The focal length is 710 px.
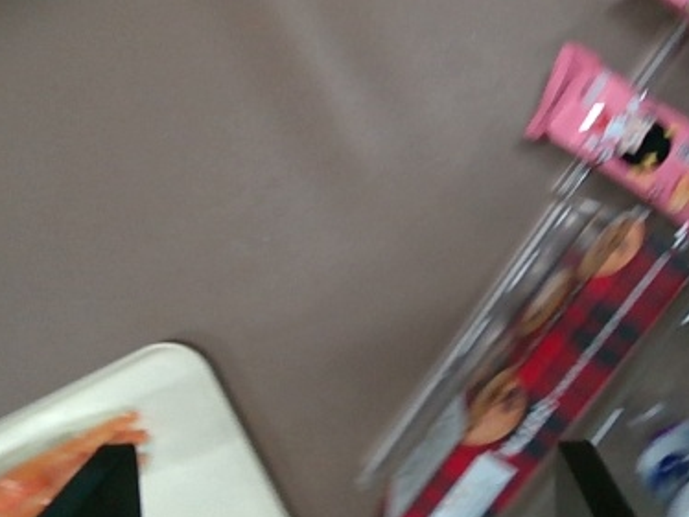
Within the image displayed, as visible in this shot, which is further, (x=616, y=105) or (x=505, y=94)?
(x=505, y=94)

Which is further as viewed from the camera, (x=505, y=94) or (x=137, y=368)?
(x=137, y=368)

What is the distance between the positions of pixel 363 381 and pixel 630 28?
301 mm

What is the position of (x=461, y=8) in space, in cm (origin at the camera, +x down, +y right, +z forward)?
(-17.0, 7.9, 46.4)

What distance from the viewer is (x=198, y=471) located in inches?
20.75

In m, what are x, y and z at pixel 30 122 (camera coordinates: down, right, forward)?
(-0.099, -0.225, 0.522)

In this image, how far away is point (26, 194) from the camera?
528mm

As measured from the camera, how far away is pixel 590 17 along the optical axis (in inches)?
17.75

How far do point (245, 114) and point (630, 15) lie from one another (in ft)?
0.884

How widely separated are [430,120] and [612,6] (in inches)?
5.63

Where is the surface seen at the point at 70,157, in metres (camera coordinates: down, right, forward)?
(-0.074, -0.195, 0.520)

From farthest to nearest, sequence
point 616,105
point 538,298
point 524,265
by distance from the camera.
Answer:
1. point 524,265
2. point 538,298
3. point 616,105

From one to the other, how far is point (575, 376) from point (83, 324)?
13.72 inches

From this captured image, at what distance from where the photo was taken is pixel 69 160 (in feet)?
1.707

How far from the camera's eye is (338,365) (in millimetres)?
505

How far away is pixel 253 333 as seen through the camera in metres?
0.512

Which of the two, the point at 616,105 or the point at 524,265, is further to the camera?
the point at 524,265

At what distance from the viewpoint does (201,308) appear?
1.693 feet

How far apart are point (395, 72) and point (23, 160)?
0.277m

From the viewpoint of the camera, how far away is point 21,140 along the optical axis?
52.5cm

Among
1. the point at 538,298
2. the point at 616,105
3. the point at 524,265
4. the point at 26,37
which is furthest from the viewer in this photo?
the point at 26,37

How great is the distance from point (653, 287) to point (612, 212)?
0.109 metres

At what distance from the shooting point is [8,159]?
1.732 ft
